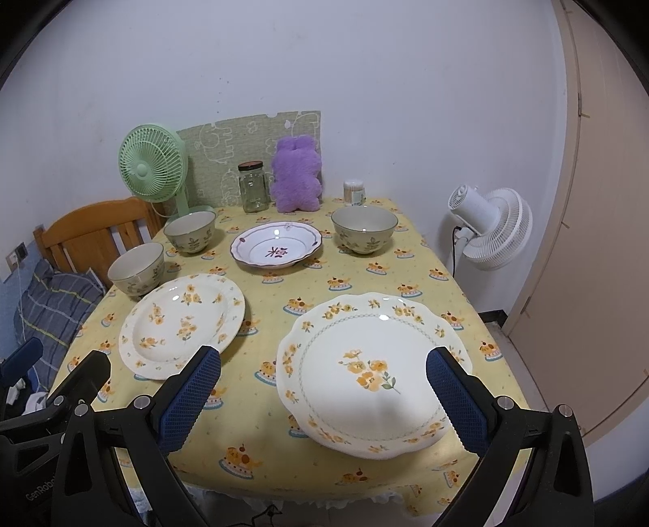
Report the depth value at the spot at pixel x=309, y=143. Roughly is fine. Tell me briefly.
It's about 628 mm away.

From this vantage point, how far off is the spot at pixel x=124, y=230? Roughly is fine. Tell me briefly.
Roughly 717 mm from the viewpoint.

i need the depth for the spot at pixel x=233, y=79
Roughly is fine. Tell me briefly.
Looks like 513 mm.

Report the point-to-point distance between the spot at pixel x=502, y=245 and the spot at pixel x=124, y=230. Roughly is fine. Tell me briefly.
1261 mm

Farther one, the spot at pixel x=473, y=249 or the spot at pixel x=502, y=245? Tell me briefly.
The more distant is the spot at pixel x=473, y=249.

